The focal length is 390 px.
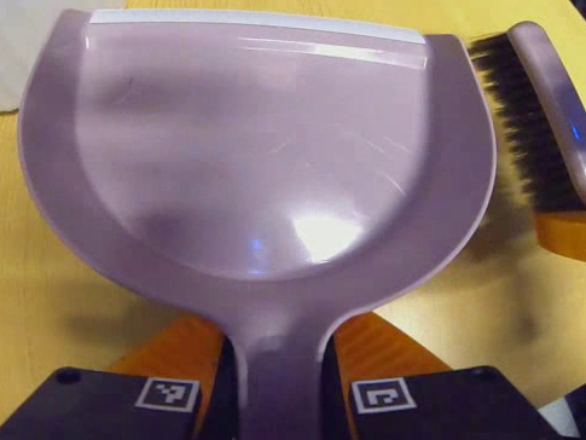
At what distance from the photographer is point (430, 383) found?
8.2cm

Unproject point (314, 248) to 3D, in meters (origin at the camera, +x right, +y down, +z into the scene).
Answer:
(0.009, 0.013, 0.152)

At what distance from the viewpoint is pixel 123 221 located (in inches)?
5.59

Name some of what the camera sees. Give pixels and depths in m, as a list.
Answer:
- lilac dustpan (253, 140): 0.156 m

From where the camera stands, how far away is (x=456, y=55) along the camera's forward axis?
0.16m

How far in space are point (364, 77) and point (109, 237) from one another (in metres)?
0.13

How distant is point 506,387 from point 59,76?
195 millimetres

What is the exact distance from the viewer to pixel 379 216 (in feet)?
0.52

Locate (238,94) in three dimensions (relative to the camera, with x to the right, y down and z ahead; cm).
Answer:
(-2.3, -6.0, 15.5)

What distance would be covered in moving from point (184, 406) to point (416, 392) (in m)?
0.05

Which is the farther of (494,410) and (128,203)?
(128,203)

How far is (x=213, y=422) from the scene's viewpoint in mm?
80

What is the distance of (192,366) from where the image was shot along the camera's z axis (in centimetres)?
9.7

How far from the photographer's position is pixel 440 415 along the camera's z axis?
7.0 centimetres

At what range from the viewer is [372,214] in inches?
6.22

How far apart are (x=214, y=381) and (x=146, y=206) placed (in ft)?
0.28

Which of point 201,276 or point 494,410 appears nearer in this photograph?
point 494,410

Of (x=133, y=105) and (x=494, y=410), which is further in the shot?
(x=133, y=105)
